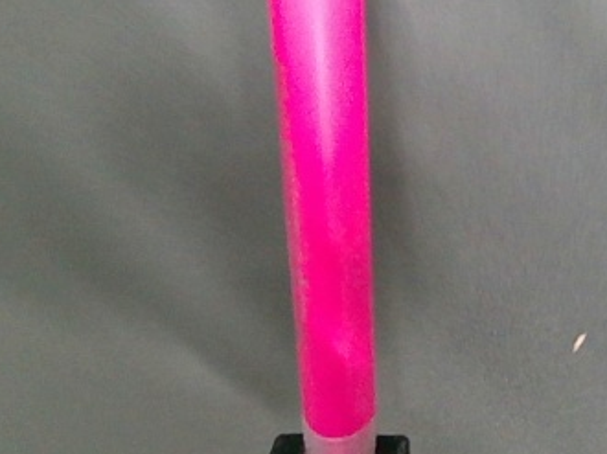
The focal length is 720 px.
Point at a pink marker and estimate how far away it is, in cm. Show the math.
Location: (322, 195)
Opposite edges: (287, 232), (370, 230)
Size in pixels = √((370 − 287)² + (232 − 230)²) = 83 px
True size ≈ 1.4 cm
Distance from the camera = focal length × true size / size in pixels = 720 × 1.4 / 83 = 12.1 cm
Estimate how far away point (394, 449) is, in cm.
15.2
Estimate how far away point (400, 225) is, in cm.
16.3
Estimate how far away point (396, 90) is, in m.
0.151
